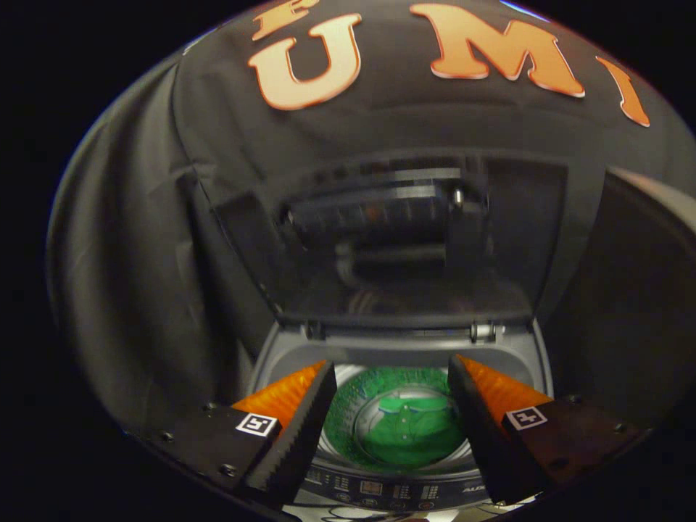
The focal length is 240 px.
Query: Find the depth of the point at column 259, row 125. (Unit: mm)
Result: 529
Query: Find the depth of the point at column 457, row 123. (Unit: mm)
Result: 386
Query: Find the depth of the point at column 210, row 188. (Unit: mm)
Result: 606
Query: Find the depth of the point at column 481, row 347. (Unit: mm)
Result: 220
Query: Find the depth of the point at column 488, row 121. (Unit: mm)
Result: 353
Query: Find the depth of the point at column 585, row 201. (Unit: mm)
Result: 354
